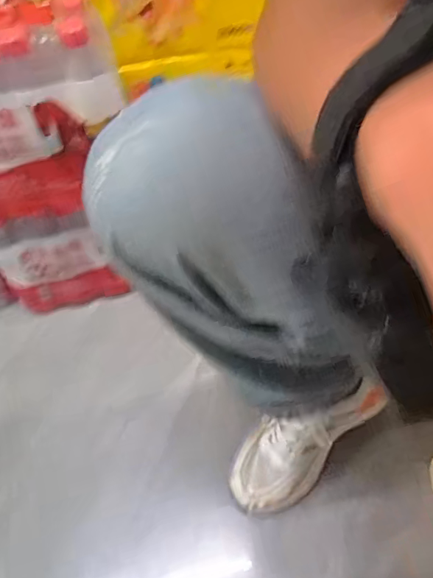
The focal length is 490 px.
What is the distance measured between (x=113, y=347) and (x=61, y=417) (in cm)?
13.2

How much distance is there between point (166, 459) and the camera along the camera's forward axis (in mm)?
699

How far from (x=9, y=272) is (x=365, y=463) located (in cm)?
58.1

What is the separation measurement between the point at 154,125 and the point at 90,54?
0.341 meters

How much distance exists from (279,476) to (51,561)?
12.45 inches

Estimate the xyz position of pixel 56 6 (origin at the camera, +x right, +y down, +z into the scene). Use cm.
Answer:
(-18.0, -31.6, 52.8)

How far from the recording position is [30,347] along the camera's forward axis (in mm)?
790

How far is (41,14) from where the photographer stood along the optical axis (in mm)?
515

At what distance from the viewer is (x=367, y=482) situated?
64.5cm

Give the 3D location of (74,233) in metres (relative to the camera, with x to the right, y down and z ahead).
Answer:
(-0.211, -0.083, 0.705)

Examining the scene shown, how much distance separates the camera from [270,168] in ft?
0.766

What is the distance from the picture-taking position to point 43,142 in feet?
1.856

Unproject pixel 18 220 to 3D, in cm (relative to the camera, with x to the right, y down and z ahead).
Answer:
(-27.8, -9.8, 66.9)

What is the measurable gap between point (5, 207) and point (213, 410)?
40.5 cm

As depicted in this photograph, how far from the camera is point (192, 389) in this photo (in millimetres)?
730

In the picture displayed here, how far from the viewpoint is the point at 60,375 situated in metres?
0.770

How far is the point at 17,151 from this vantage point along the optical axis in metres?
0.570

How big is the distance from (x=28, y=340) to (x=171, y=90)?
2.142 ft
